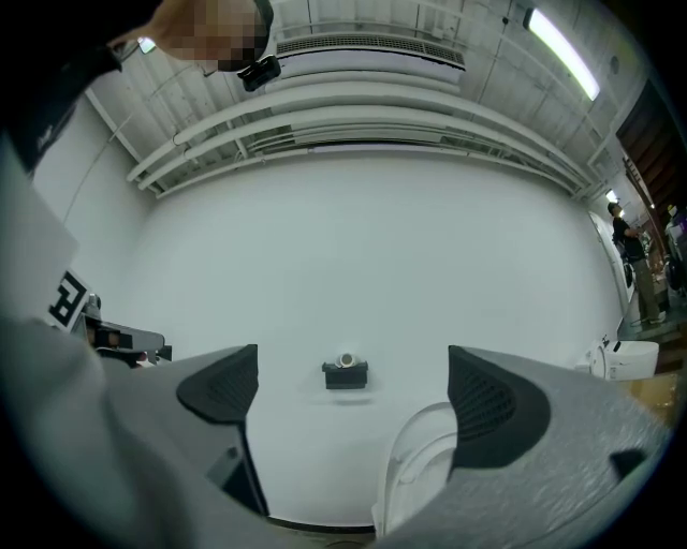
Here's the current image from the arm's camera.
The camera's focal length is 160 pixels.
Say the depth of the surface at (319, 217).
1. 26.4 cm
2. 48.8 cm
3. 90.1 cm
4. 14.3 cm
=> 3
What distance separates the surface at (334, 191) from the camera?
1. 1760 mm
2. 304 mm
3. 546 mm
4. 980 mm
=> 4
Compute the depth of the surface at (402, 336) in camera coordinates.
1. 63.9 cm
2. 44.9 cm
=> 1
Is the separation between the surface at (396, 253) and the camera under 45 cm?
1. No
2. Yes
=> 1
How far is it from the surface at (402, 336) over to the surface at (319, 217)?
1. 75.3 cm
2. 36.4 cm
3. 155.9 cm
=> 1
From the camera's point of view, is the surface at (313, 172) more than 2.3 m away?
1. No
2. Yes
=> 1
